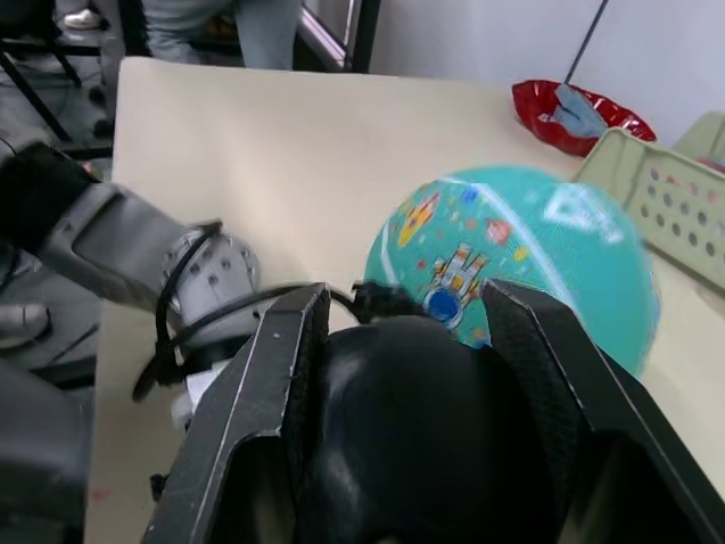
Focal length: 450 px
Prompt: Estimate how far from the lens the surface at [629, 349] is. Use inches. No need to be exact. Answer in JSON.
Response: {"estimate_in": 8}

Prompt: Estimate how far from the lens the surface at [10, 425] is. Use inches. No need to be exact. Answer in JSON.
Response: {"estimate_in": 14}

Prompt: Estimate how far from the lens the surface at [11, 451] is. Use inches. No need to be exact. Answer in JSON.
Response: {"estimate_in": 14}

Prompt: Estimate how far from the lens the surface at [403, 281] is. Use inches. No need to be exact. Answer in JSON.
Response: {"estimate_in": 9}

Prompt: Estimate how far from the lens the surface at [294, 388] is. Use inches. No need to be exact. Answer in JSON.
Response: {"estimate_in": 3}

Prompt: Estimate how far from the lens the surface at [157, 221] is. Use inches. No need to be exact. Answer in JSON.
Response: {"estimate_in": 10}

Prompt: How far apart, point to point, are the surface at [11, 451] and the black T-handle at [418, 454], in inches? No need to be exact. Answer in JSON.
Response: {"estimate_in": 17}

